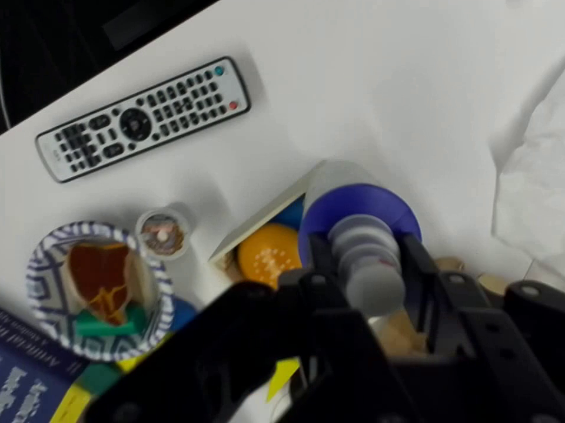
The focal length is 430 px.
Question: If you stretched a string from the spot at <309, 225> straight to the spot at <222, 90>, how long would it be?
Answer: ~23.9 cm

Question: The spot at <26, 330> vs the spot at <180, 142>: is the first one nearer the camera?
Answer: no

Question: does the spot at <36, 141> sit closer to the lens than the spot at <309, 225> does
Answer: no

